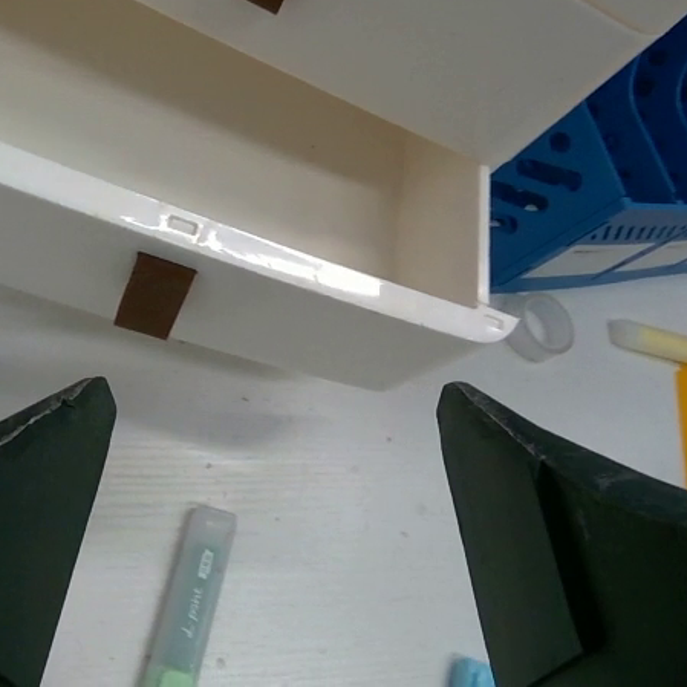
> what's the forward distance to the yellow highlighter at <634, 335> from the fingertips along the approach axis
22.1 cm in the pointing direction.
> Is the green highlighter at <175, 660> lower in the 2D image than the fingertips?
Yes.
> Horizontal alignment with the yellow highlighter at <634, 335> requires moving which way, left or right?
It's right for the yellow highlighter at <634, 335>.
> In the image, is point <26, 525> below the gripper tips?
Yes.
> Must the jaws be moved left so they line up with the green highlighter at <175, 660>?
yes
